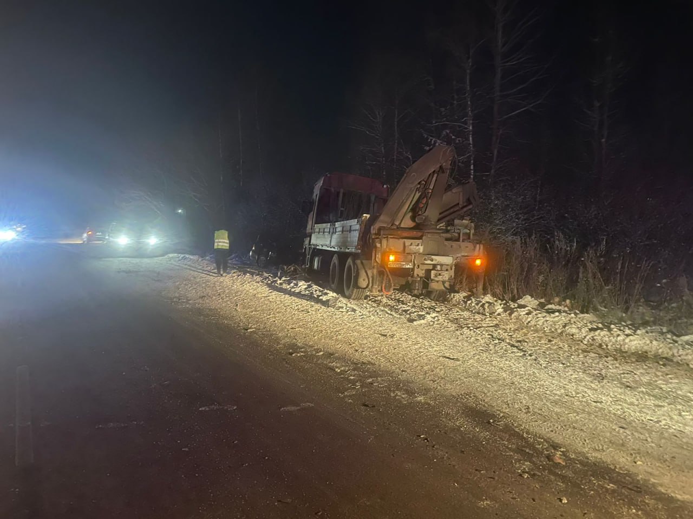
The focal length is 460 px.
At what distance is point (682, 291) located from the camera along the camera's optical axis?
991 cm

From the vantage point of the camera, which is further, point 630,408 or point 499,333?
point 499,333

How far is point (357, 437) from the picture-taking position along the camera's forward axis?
4.31m

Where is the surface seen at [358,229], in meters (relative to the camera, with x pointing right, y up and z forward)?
(0.29, 0.72, 11.06)

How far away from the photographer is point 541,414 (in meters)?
4.87

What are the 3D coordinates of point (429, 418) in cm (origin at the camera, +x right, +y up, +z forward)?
(85, -163, 474)

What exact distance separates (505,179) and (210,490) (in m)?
14.8

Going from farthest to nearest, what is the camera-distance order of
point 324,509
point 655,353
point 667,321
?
point 667,321 > point 655,353 > point 324,509

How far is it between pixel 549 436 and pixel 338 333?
166 inches

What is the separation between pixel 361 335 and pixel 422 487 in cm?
443

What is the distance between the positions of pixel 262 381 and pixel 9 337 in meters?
5.03

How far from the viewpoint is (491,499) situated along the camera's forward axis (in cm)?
340

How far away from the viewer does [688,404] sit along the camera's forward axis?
5254mm

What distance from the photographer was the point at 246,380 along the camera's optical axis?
18.8 feet

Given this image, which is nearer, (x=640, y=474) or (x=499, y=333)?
(x=640, y=474)

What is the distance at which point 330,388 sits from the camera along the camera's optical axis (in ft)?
18.0

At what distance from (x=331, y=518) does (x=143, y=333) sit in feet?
19.7

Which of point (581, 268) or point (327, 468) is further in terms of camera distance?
point (581, 268)

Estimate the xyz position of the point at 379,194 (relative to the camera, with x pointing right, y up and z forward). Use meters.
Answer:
(1.15, 2.26, 15.98)

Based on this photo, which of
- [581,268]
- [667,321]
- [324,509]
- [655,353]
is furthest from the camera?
[581,268]

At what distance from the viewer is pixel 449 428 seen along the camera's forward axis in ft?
14.8

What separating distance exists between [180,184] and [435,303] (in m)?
28.9

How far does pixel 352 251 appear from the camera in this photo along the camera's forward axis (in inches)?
449
